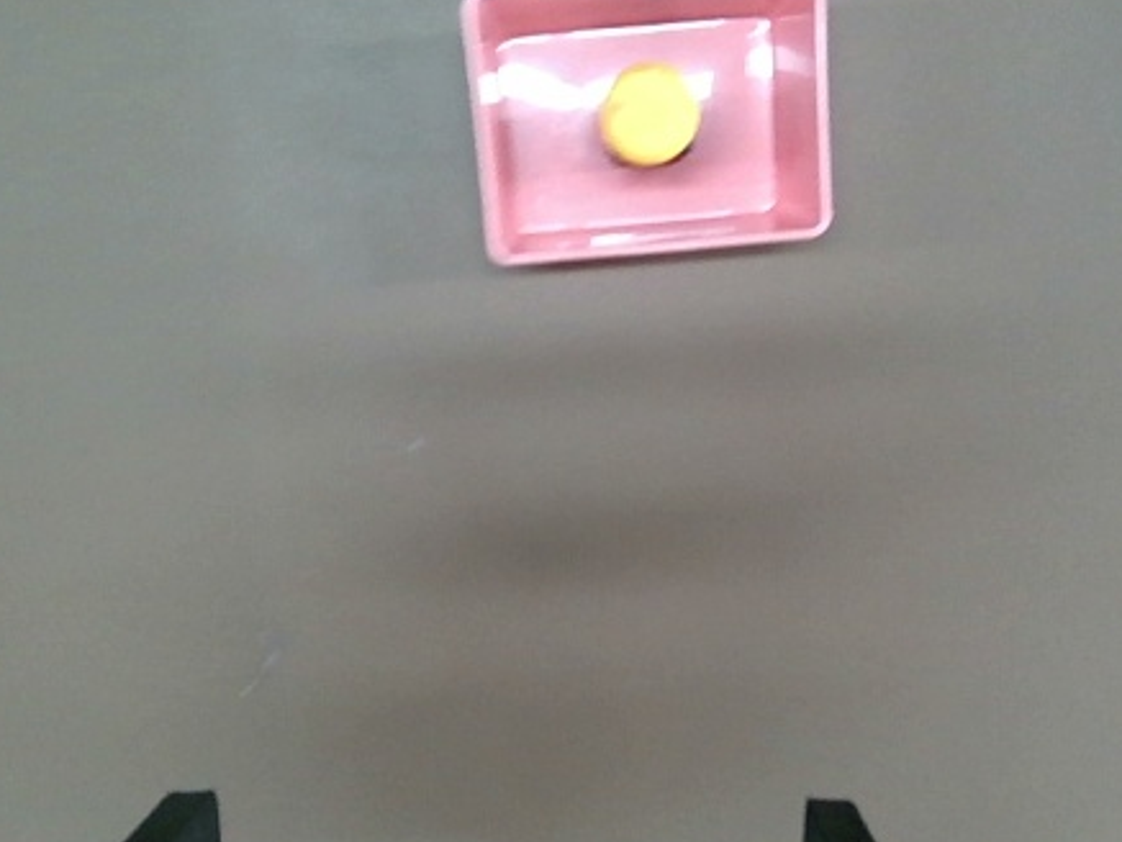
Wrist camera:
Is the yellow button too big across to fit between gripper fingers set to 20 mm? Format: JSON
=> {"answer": true}
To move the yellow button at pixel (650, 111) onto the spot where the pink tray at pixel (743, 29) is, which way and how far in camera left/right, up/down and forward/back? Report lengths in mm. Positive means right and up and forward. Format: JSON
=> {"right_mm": 47, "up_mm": 62, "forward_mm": 66}
